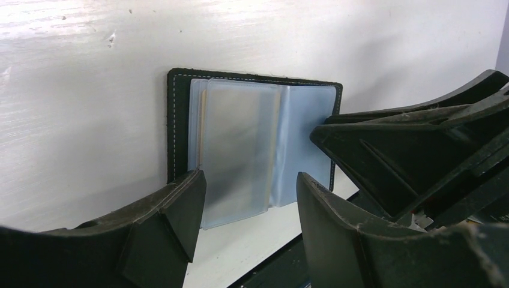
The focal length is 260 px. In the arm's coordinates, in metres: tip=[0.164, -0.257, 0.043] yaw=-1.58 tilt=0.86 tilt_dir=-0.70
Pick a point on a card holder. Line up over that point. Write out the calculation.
Card holder: pixel (248, 112)
Going straight down, the gripper lands at: (226, 163)
Error right in the image: about 0.018 m
Error up in the image: about 0.031 m
Image right, in the arm's axes = (cos(yaw), sin(yaw)) = (cos(-1.58), sin(-1.58)) = (-0.009, -1.000)
Image up, in the arm's axes = (-sin(yaw), cos(yaw)) = (1.000, -0.009)
Move = error right * image right + error up * image up = 0.018 * (-0.009, -1.000) + 0.031 * (1.000, -0.009) = (0.031, -0.018) m
New position = tip + move = (0.164, -0.257) + (0.031, -0.018) = (0.195, -0.275) m
Length of the move = sqrt(0.031^2 + (-0.018)^2) = 0.036 m
Lined up to begin with (within 0.02 m)? 0.036 >= 0.02, so no
